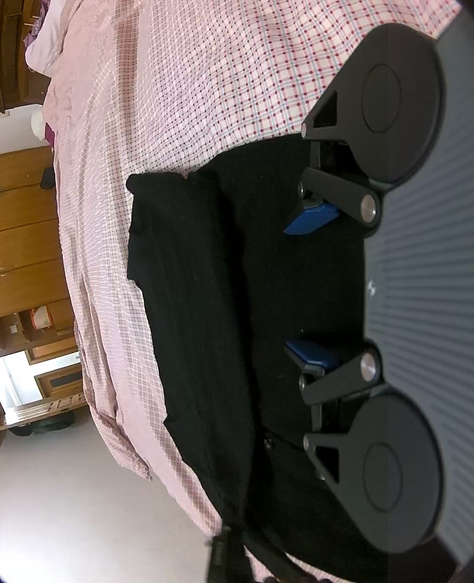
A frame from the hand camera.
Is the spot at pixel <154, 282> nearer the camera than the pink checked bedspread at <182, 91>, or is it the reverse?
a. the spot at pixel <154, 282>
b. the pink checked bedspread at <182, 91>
b
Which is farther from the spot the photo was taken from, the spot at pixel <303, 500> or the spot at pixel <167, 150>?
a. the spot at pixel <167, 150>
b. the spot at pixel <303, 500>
a
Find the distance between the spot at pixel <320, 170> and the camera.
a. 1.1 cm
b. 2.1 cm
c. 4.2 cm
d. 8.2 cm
d
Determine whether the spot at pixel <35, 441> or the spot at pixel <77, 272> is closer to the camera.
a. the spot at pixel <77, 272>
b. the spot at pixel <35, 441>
a
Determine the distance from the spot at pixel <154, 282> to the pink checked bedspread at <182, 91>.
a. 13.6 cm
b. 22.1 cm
b
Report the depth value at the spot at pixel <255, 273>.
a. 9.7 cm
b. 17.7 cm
b
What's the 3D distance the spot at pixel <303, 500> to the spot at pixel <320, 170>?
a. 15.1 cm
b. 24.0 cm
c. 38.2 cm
b
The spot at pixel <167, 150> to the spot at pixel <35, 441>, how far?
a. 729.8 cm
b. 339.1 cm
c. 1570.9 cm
b
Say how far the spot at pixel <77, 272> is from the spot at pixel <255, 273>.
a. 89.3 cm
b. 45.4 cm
a
